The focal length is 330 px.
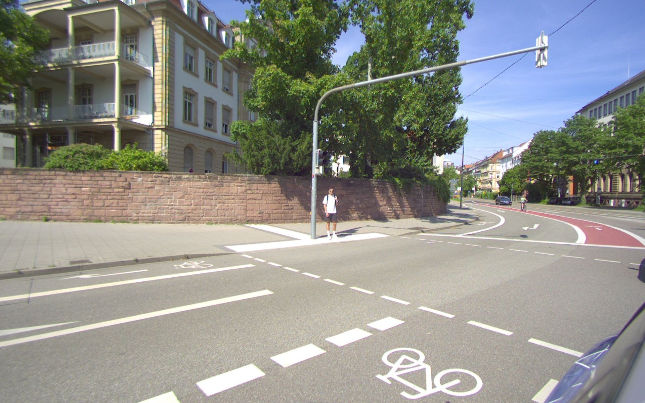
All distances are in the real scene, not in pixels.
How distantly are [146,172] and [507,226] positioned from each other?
1853 centimetres

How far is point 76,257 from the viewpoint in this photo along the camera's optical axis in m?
7.60

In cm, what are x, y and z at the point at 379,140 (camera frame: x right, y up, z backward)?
(371, 335, -2035)

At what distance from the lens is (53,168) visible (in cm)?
1434

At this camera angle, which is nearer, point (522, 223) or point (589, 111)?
point (522, 223)

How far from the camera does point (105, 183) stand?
47.5ft

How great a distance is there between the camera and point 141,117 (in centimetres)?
2699

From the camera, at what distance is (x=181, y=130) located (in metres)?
28.1

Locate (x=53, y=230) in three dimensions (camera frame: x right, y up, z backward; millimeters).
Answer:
(-9121, -1102, -11499)

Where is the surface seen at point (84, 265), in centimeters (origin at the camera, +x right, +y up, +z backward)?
(-493, -138, -702)

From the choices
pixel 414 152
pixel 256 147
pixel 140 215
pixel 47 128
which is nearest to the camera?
pixel 140 215

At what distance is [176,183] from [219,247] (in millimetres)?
6643

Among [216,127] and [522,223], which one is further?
[216,127]

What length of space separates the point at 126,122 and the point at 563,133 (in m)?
66.3

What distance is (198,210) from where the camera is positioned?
15322mm

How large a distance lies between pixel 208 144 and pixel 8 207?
1853 centimetres

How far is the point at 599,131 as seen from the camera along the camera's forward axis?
5438 centimetres

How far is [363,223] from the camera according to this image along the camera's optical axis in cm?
1722

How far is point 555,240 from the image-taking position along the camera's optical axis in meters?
12.2

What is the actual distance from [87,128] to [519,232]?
30553 mm

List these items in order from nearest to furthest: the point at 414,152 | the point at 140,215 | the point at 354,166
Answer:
the point at 140,215 < the point at 354,166 < the point at 414,152

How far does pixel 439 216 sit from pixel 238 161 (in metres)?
15.6

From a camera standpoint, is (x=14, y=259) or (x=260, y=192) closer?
(x=14, y=259)
